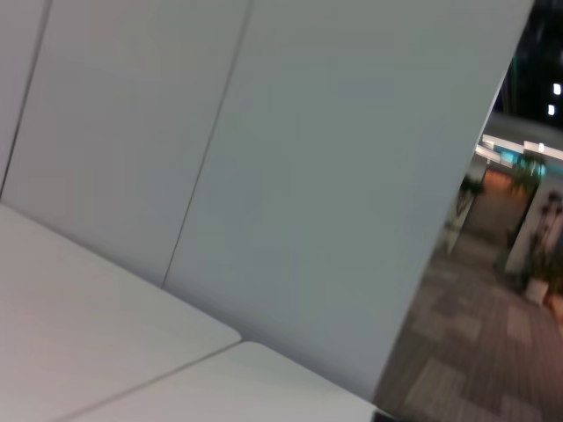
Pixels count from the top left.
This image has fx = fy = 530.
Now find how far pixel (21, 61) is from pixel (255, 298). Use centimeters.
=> approximately 65.3 centimeters
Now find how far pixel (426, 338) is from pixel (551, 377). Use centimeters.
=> approximately 89.5 centimeters
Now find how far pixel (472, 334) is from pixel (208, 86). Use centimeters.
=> approximately 358.5 centimeters
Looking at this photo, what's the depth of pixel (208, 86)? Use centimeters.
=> approximately 86.9 centimeters
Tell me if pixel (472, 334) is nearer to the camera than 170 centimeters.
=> no
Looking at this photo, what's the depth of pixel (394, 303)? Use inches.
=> approximately 29.5 inches
